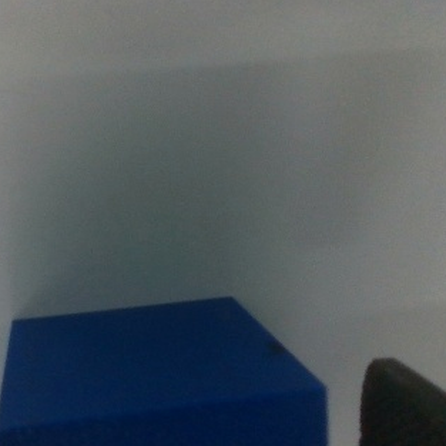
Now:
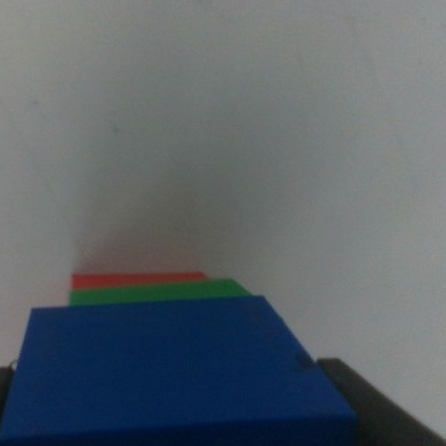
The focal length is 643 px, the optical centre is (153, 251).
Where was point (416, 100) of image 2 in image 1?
out of view
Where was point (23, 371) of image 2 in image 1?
on the gripper
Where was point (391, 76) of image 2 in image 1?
out of view
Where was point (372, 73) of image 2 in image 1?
out of view
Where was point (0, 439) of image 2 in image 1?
on the gripper
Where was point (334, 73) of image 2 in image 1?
out of view
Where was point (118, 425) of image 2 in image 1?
on the gripper
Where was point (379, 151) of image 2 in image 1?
out of view
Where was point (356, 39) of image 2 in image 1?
out of view
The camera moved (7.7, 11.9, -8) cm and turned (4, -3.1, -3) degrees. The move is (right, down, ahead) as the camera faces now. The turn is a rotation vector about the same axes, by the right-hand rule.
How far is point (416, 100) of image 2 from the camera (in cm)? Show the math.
Same point in image 1: out of view, so can't triangulate
Estimated depth ≈ 23.9 cm
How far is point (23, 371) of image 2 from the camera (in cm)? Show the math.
Same point in image 1: it moves with the camera, so can't triangulate
Estimated depth ≈ 11.6 cm
